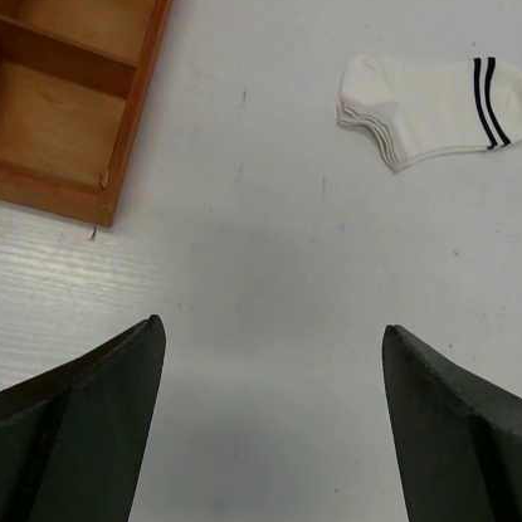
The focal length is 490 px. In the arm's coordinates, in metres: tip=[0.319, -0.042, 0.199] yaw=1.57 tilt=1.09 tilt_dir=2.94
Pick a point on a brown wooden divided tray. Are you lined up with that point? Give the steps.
Brown wooden divided tray: pixel (47, 53)
Going straight down, the gripper lands at: (184, 348)
Offset right in the picture ≈ -0.094 m
Offset up in the picture ≈ 0.172 m
Picture right, in the arm's axes = (cos(yaw), sin(yaw)) = (cos(1.57), sin(1.57)) = (0.001, 1.000)
Picture up, in the arm's axes = (-sin(yaw), cos(yaw)) = (-1.000, 0.001)
Move = offset right × picture right + offset up × picture up = -0.094 × (0.001, 1.000) + 0.172 × (-1.000, 0.001) = (-0.172, -0.094) m
Goal = tip + move = (0.319, -0.042) + (-0.172, -0.094) = (0.147, -0.136) m
Distance to move = √((-0.172)² + (-0.094)²) = 0.196 m
Lined up (within 0.02 m)? 0.196 ≥ 0.02, so no
